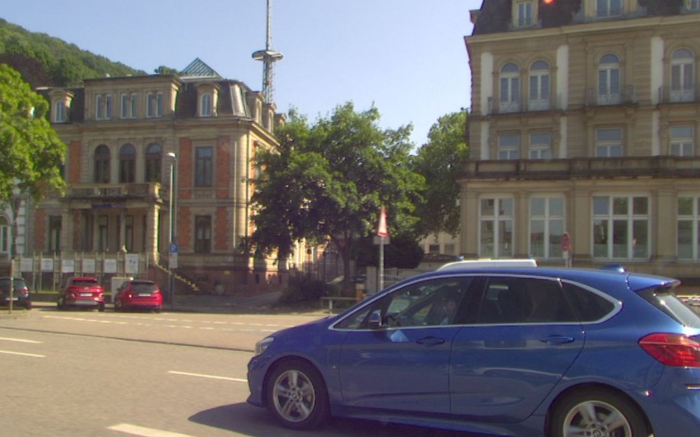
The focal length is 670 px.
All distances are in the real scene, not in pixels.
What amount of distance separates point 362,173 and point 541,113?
12205 millimetres

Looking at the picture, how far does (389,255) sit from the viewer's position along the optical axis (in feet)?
216

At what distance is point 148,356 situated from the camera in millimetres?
12148

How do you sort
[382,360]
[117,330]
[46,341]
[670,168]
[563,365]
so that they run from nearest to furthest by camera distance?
1. [563,365]
2. [382,360]
3. [46,341]
4. [117,330]
5. [670,168]

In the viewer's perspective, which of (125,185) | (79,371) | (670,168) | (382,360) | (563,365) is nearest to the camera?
(563,365)

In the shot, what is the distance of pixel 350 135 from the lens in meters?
37.9

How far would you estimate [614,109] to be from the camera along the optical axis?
125ft

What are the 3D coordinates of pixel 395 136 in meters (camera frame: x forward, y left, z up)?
(37.50, -2.45, 4.29)

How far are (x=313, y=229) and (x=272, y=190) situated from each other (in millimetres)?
3643

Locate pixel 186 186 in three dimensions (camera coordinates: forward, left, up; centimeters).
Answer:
(4197, 1045, 193)

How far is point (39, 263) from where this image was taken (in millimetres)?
43014

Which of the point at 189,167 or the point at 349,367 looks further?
the point at 189,167

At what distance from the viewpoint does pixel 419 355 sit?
5.71 meters

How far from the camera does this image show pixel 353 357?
237 inches

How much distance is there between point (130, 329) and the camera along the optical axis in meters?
17.4

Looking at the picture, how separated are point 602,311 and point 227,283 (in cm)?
3715

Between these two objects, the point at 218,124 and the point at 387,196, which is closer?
the point at 387,196

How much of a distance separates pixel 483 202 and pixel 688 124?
11389mm

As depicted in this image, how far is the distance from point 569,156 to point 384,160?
39.4 feet

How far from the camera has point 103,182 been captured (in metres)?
42.5

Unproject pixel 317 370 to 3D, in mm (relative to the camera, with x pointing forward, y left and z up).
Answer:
(6134, 311, -1351)

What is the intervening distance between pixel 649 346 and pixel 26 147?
22305 millimetres
